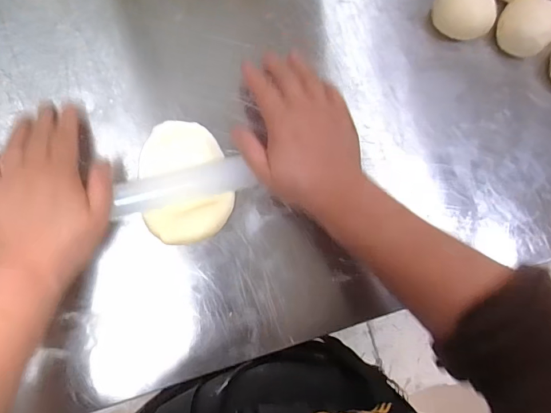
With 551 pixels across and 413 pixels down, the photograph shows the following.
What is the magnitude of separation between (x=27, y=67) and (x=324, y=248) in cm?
33.4

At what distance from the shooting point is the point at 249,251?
1.327 ft

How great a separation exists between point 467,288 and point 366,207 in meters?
0.091

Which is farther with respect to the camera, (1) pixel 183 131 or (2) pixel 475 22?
(2) pixel 475 22

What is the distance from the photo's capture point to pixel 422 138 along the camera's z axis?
44.8 cm

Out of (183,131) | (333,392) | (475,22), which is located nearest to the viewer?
(333,392)

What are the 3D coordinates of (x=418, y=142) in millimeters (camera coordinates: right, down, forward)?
(151, -68, 447)

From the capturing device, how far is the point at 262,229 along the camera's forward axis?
0.407 m

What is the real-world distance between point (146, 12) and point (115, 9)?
0.029 m

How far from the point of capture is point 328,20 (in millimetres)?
439

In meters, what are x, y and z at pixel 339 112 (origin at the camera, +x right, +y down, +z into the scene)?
(0.058, -0.084, 0.378)

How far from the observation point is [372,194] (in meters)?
0.334

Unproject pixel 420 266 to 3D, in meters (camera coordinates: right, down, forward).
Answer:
(0.106, 0.044, 0.309)

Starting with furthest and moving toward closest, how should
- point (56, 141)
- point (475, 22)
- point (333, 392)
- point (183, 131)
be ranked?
point (475, 22)
point (183, 131)
point (56, 141)
point (333, 392)

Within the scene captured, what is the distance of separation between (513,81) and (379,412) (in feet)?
1.308

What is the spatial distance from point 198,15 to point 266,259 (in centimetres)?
26.0

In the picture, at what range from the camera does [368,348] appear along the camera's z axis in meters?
1.298

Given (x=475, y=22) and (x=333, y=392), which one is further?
(x=475, y=22)

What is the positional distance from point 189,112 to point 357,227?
8.08 inches

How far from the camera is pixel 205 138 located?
0.402 m

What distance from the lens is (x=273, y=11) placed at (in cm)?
43.9

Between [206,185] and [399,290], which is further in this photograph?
[206,185]

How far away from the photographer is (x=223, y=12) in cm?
43.5
